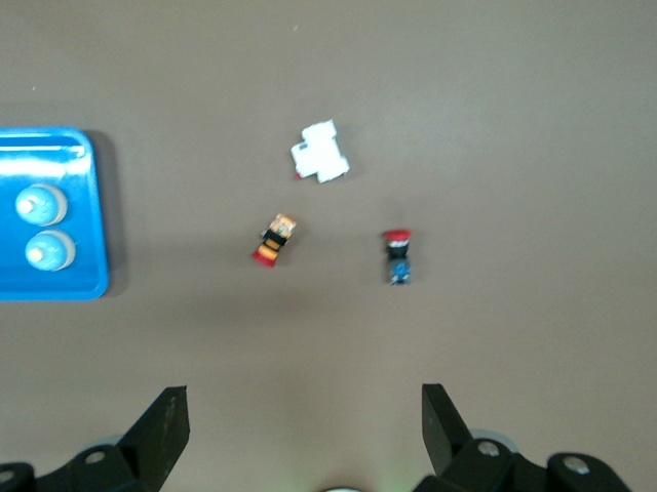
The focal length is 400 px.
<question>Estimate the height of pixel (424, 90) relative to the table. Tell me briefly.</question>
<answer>Measured up from the table, pixel (424, 90) is at 0 mm.</answer>
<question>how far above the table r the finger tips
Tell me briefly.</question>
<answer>The fingertips are 455 mm off the table.</answer>
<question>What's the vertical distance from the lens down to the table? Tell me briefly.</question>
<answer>The lens's height over the table is 605 mm.</answer>
